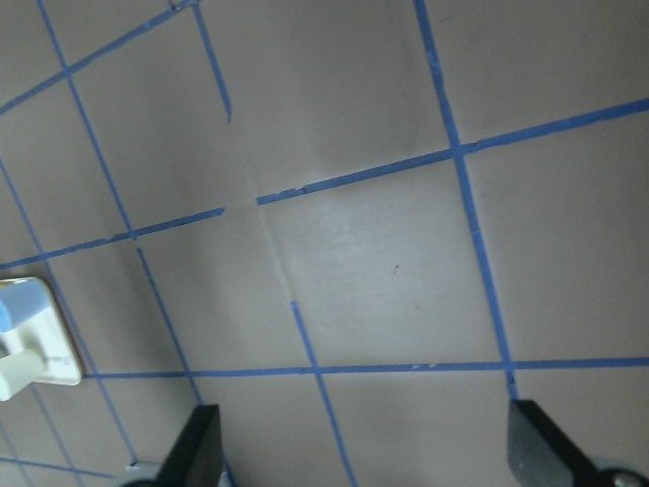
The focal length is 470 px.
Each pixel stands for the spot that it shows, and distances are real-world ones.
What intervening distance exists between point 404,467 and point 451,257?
1.003 ft

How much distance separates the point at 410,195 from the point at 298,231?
14.7 centimetres

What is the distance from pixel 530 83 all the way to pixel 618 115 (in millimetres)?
76

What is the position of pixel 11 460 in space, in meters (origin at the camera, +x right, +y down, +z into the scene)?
(-0.776, 0.534, 1.151)

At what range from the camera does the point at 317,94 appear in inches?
19.82

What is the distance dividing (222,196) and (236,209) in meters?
0.025

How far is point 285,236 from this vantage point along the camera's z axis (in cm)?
58.2

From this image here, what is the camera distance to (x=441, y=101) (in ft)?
1.484

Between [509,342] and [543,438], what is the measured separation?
40.8 cm

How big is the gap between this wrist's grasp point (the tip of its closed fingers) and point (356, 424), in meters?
0.506

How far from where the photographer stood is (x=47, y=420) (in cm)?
100.5

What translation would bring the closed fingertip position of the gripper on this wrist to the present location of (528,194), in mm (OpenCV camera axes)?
(179, -104, 285)

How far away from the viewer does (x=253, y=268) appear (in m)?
0.620

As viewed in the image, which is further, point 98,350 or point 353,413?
point 98,350

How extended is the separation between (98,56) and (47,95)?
12.8 cm

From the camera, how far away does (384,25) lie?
452mm

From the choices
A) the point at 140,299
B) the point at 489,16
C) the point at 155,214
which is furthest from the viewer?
the point at 140,299

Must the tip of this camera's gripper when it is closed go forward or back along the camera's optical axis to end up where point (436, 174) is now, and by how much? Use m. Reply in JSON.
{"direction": "forward", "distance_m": 0.317}

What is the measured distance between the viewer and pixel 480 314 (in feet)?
1.658

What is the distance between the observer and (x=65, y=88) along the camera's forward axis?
0.659m

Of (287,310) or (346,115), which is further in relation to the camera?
(287,310)

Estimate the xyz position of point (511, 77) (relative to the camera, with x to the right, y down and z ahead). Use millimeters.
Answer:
(165, -148, 420)

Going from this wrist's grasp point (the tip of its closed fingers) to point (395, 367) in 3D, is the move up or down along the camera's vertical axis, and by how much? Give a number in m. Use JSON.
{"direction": "down", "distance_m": 0.094}

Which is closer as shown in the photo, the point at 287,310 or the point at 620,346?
the point at 620,346

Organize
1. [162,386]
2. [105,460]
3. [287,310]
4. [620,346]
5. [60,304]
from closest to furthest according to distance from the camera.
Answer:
[620,346] → [287,310] → [162,386] → [60,304] → [105,460]

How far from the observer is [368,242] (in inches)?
21.08

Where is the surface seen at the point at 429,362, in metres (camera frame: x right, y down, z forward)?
(0.120, 0.139, 0.552)
